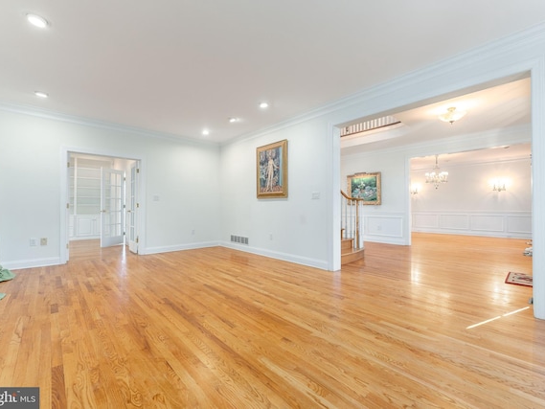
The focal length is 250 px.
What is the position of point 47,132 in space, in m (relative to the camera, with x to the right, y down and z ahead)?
(-3.92, -1.25, 4.56)

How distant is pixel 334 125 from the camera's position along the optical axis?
4.08 m

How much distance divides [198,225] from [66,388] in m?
4.99

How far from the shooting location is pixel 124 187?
23.5ft

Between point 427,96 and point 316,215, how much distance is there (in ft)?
7.50

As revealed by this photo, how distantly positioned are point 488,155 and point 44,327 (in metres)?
10.8

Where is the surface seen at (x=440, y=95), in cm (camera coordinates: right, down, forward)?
(195, -126, 289)

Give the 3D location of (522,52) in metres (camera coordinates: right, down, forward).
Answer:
(2.41, -1.47, 2.38)

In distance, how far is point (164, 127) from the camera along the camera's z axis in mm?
5430

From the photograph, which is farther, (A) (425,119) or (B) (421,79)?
(A) (425,119)

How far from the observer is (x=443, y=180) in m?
8.64

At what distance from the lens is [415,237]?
28.2 ft

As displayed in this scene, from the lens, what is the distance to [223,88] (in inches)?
141

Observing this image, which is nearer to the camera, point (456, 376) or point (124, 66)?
point (456, 376)

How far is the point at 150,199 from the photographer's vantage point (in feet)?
18.5

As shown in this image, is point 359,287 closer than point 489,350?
No

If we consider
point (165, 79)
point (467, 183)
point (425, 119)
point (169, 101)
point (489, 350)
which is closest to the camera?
point (489, 350)

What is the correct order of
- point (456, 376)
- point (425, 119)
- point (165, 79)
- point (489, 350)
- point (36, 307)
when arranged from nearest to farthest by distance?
point (456, 376), point (489, 350), point (36, 307), point (165, 79), point (425, 119)

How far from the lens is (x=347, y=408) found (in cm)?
127

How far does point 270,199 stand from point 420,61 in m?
3.33

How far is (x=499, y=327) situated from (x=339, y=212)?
245 centimetres

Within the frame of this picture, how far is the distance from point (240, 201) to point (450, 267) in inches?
171

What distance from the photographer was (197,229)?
20.8ft
